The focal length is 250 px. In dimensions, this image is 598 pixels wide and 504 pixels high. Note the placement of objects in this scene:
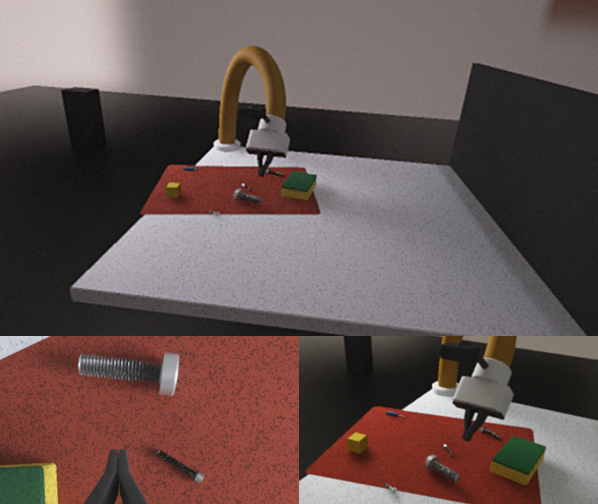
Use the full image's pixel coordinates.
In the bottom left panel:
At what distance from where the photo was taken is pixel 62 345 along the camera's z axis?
20.7cm

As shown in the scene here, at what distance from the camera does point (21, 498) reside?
6.63 inches

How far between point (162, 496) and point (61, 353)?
0.461 feet

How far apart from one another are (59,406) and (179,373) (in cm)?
10.1

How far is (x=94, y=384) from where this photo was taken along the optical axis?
205 mm

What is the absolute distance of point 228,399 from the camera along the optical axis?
8.02 inches

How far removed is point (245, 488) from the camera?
0.650ft

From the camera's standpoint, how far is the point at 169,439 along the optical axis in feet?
0.660

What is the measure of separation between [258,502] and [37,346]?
0.707ft

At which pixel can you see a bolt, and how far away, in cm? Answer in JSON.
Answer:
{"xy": [182, 466], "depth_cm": 19.2}

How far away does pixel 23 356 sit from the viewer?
207mm

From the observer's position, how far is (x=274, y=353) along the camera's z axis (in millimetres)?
206

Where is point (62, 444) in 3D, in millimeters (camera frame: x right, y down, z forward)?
(-70, 20, 201)

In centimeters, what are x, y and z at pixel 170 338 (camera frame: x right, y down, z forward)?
(1.7, -6.5, 20.8)
